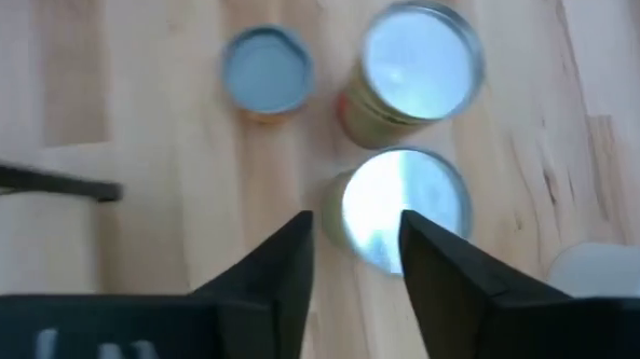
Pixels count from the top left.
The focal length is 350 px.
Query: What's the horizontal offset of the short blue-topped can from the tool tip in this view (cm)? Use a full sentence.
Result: The side-to-side move that centers the gripper on the short blue-topped can is 5.4 centimeters left.
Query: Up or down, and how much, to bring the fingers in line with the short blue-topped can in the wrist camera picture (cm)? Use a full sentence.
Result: In the tool frame, the up-or-down offset from the tool line to the short blue-topped can is 3.2 centimeters up.
